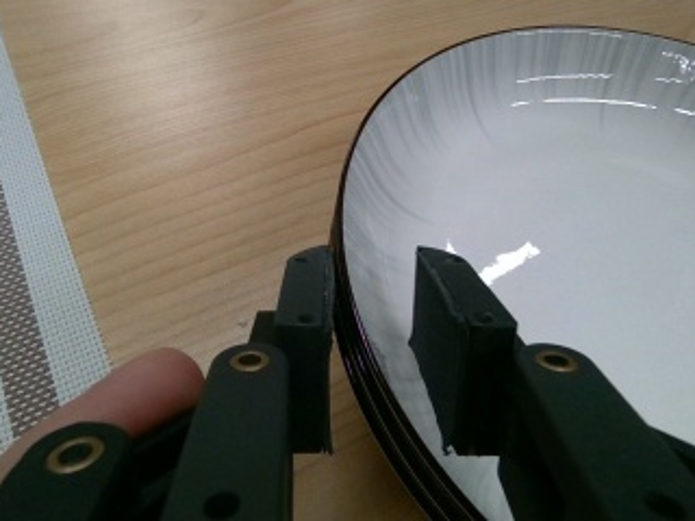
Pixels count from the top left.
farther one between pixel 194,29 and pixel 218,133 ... Pixel 194,29.
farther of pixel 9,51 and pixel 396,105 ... Pixel 9,51.
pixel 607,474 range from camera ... 4.9 centimetres.
